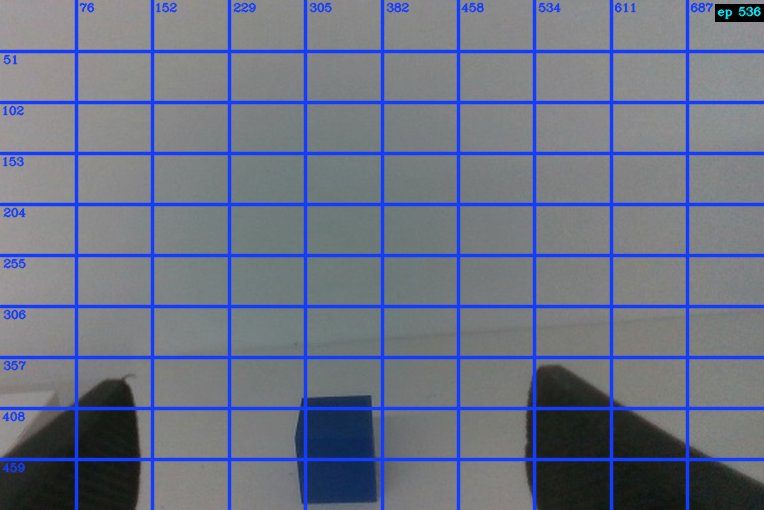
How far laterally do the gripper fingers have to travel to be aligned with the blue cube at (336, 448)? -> right by 0.013 meters
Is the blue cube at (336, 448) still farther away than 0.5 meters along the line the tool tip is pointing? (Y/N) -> N
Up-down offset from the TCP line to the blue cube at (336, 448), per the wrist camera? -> down by 0.191 meters
